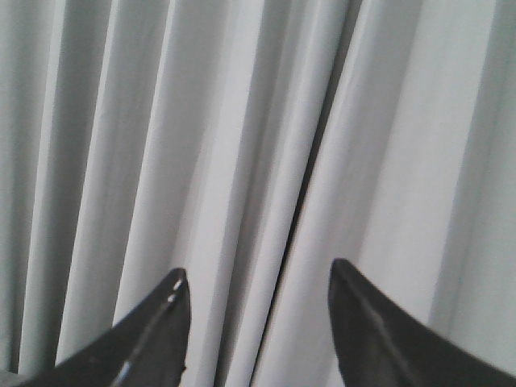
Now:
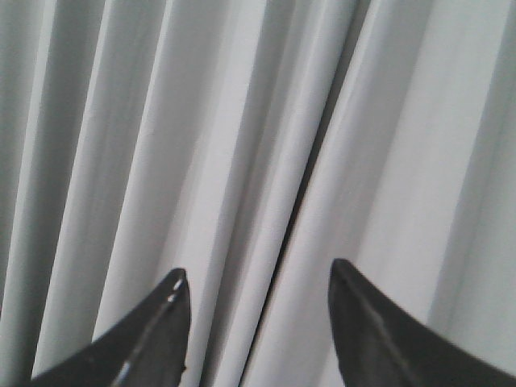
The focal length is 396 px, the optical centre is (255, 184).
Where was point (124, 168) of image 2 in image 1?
[136, 165]
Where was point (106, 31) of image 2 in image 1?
[113, 31]
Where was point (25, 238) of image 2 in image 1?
[43, 236]
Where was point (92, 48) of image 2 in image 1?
[100, 50]
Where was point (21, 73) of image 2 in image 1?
[33, 78]
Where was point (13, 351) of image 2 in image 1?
[35, 348]
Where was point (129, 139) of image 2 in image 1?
[139, 136]
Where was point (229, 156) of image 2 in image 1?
[237, 148]
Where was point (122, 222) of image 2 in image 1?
[135, 217]
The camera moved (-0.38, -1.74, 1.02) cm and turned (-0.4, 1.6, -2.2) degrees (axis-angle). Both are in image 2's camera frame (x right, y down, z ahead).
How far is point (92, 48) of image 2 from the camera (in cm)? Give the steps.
Same point in image 1: (100, 50)
Lens distortion: small
With the camera's turn undone = (100, 50) rotated by (0.4, -1.6, 2.2) degrees = (92, 39)
Parallax in y = 39 - 48 = -9 px, too small to triangulate
Depth ≈ 64.4 cm
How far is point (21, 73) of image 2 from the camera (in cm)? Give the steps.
Same point in image 1: (33, 78)
Lens distortion: small
With the camera's turn undone = (33, 78) rotated by (0.4, -1.6, 2.2) degrees = (22, 64)
Parallax in y = 64 - 73 = -9 px, too small to triangulate
Depth ≈ 65.0 cm
